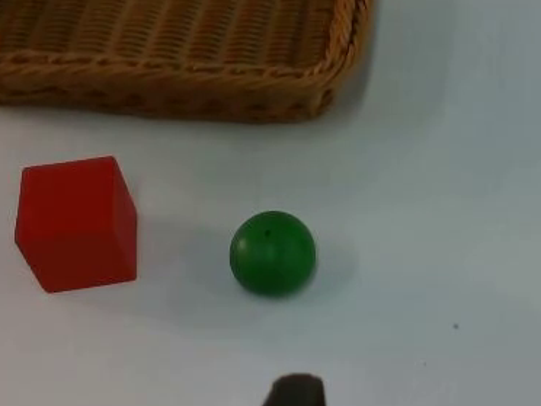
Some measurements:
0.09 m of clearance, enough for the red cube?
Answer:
Yes.
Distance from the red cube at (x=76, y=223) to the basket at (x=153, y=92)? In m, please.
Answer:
The direct distance between the basket and the red cube works out to 0.110 m.
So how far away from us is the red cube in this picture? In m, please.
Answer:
The red cube is at a depth of 0.434 m.
